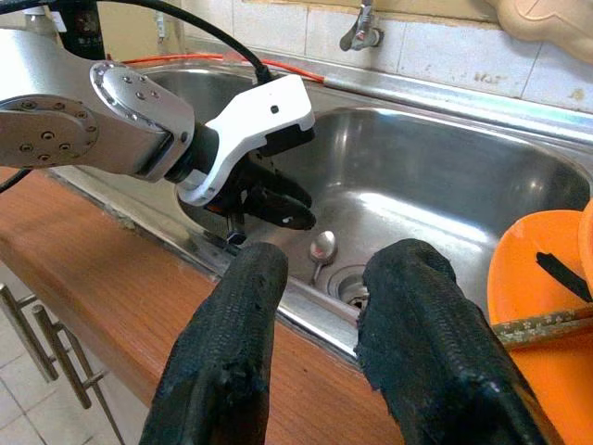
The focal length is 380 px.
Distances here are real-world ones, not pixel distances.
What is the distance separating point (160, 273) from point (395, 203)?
0.423 m

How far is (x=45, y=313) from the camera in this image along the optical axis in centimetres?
31.5

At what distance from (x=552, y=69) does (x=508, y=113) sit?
7.1 centimetres

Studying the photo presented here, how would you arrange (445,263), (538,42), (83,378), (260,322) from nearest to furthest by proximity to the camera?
(260,322) < (445,263) < (83,378) < (538,42)

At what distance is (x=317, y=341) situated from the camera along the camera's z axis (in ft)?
0.664

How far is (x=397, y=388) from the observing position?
0.074m

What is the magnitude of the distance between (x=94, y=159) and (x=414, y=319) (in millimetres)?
210

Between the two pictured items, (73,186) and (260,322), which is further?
(73,186)

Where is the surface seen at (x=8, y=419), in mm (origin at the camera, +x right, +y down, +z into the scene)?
(-730, 511, 942)

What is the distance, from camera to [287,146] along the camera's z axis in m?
0.263

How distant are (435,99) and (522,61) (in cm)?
11.7

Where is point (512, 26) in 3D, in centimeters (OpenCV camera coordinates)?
(27.9, -24.8, 48.0)

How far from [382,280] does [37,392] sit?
1237mm

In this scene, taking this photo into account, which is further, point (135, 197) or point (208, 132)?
point (135, 197)

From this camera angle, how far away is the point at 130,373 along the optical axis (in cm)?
19.7

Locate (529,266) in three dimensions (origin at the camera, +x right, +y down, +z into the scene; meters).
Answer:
(0.148, 0.031, 0.235)

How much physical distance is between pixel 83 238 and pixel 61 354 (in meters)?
0.171

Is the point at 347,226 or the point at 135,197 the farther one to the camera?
the point at 347,226

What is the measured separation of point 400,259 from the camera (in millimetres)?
91

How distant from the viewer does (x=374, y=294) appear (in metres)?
0.093

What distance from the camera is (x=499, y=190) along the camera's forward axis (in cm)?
48.7

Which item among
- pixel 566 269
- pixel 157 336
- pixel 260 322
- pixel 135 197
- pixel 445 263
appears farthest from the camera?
pixel 135 197

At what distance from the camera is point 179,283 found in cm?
23.7
